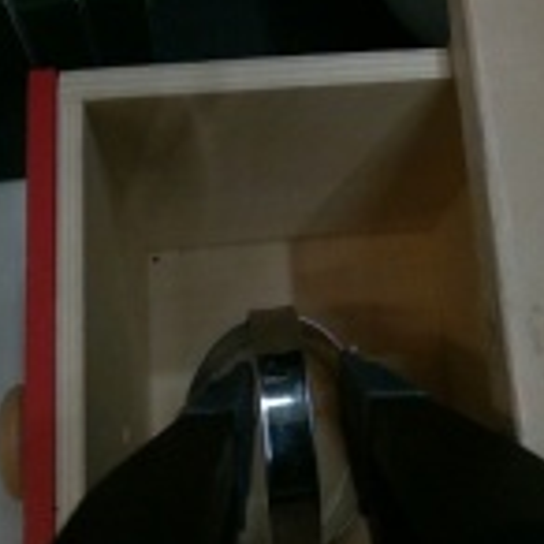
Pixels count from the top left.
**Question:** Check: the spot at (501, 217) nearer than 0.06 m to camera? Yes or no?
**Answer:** no

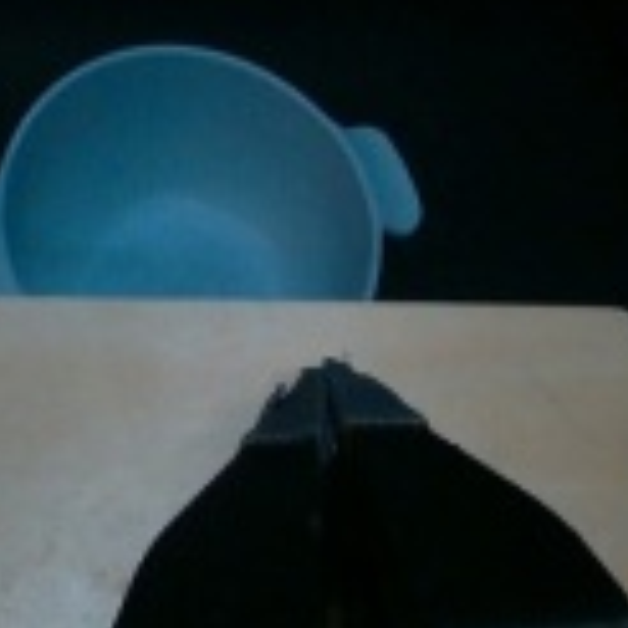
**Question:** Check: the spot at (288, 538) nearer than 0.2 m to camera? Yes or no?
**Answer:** yes

